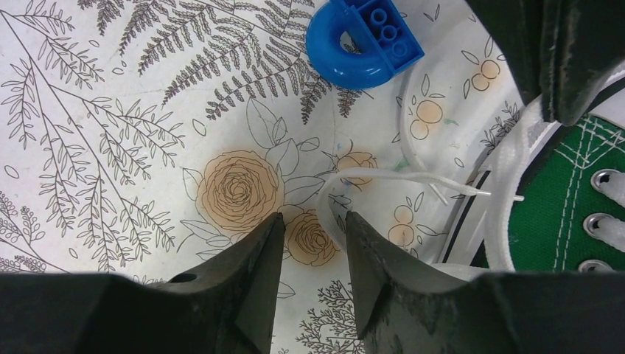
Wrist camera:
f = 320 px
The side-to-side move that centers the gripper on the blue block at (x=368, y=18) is 23 millimetres right.
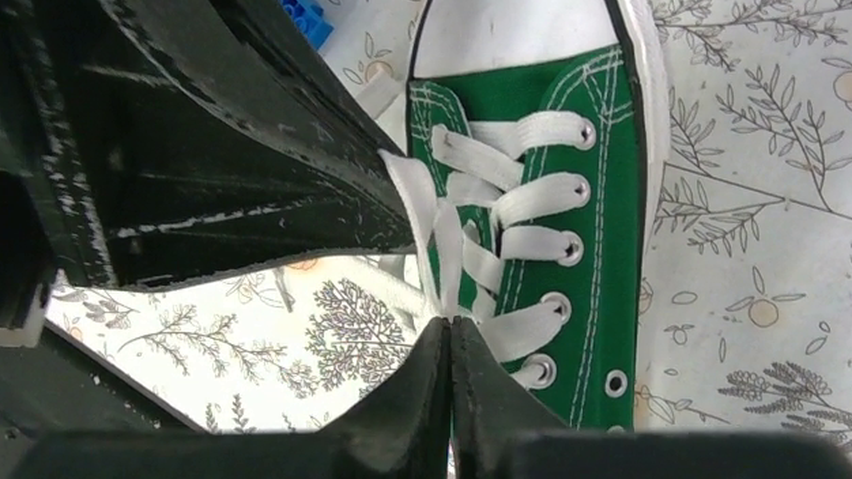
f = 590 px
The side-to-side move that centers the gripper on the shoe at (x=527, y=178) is 21 millimetres right.
